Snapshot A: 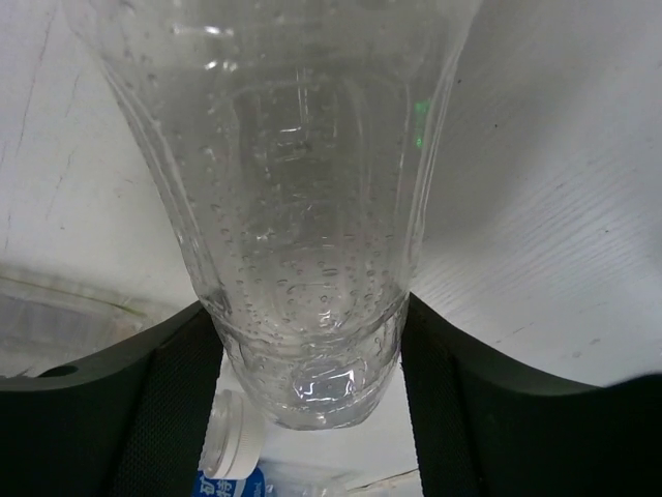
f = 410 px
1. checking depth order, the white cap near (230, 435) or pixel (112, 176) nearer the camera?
pixel (112, 176)
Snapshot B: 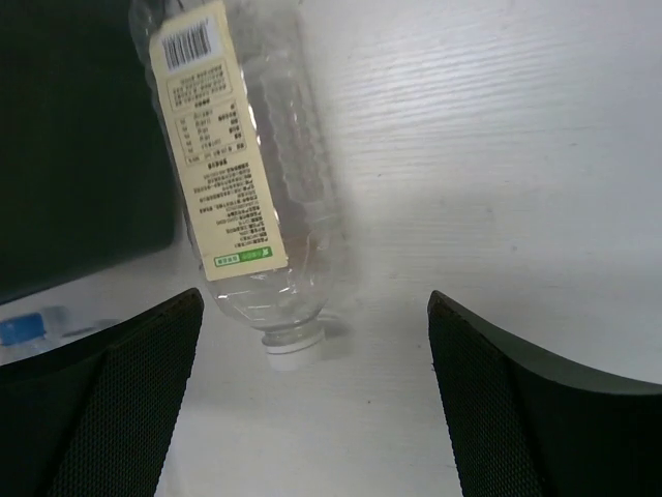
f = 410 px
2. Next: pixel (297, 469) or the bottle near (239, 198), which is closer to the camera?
the bottle near (239, 198)
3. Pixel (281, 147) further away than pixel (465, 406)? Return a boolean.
true
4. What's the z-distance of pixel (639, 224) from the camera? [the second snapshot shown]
23.2 centimetres
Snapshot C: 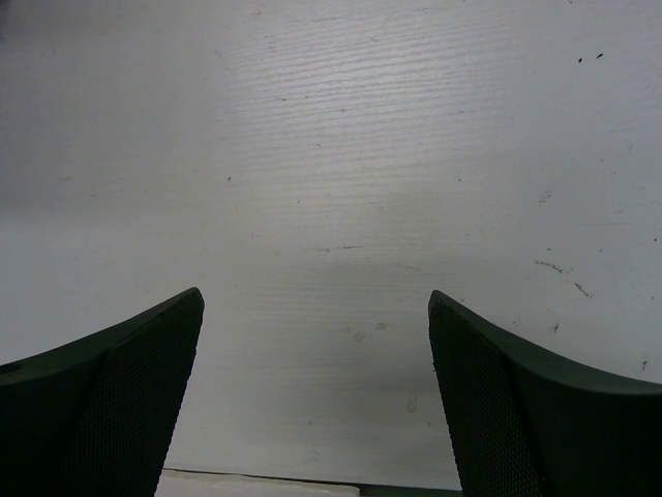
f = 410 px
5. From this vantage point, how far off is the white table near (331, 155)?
24.3 centimetres
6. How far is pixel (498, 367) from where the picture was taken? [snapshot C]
8.6 centimetres
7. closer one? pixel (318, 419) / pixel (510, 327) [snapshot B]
pixel (510, 327)
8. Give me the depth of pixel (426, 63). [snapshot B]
25.1 centimetres
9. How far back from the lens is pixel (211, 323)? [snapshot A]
12.6 centimetres
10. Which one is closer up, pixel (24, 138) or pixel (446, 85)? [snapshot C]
pixel (446, 85)
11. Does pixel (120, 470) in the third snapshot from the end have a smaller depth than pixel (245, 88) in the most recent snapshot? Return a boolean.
true
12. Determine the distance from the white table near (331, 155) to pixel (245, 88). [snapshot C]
6.8 centimetres
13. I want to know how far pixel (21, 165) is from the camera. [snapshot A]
12.9 centimetres
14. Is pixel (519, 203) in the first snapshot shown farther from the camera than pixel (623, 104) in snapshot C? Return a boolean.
false
